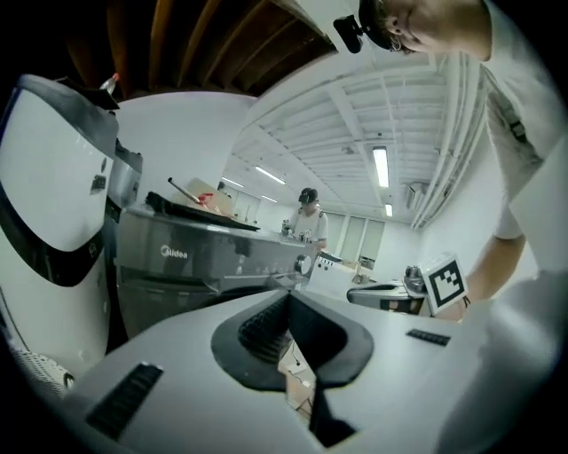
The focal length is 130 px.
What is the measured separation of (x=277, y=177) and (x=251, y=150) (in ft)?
4.402

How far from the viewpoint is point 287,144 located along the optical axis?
2.608 meters

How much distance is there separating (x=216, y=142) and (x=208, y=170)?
363 mm

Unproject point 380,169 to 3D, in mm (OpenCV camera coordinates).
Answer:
(1561, -919, 1860)

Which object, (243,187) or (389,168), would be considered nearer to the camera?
(389,168)

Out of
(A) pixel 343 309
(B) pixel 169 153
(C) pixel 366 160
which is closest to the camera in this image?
(A) pixel 343 309

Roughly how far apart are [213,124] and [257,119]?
791 millimetres

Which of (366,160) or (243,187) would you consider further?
(243,187)

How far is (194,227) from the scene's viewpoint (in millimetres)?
210

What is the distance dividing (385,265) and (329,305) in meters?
5.330

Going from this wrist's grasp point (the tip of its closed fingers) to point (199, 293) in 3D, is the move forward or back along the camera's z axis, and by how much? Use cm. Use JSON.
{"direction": "forward", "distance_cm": 11.9}

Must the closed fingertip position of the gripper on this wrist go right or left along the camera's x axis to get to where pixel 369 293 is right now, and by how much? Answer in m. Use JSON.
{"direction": "right", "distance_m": 0.130}

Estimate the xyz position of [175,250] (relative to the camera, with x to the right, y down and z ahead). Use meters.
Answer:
(-0.189, 0.043, 0.190)

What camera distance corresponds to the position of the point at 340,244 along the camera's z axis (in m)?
5.052

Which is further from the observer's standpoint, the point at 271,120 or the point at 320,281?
the point at 320,281

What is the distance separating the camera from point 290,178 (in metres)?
4.328

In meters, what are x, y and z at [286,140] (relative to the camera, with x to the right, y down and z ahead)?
(0.007, -1.755, 2.505)

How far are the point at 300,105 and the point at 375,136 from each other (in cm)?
122.6

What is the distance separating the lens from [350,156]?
7.750ft

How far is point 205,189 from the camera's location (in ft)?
4.491

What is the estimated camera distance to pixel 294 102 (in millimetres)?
1290

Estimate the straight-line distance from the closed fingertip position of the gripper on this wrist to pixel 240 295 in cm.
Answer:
25.4

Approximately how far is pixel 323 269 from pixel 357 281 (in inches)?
76.41

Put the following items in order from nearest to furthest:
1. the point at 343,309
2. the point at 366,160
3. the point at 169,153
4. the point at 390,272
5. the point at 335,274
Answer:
the point at 343,309 → the point at 169,153 → the point at 366,160 → the point at 335,274 → the point at 390,272

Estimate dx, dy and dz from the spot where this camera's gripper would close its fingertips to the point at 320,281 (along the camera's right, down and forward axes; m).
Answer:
(0.909, 1.431, 3.201)

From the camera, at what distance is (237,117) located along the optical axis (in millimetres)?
1429

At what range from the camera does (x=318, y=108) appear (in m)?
1.513
